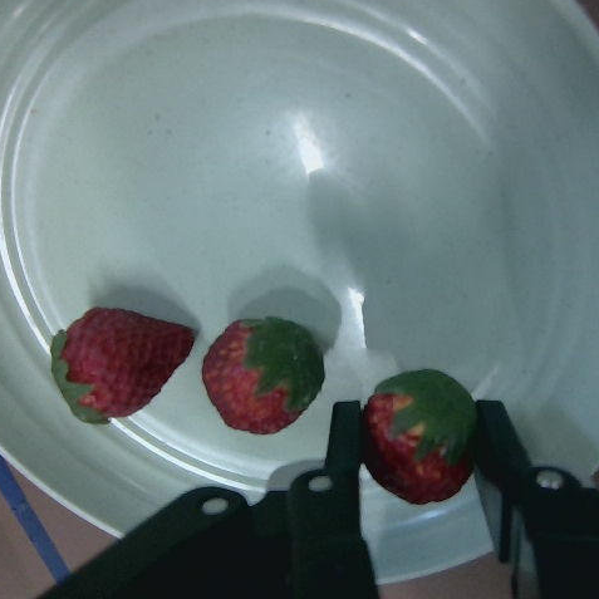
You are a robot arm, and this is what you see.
hand move to the plate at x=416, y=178: 0.00 meters to the left, then 0.07 meters up, then 0.00 meters back
hand move to the small red strawberry at x=114, y=357: 0.08 meters to the left, then 0.02 meters up, then 0.00 meters forward
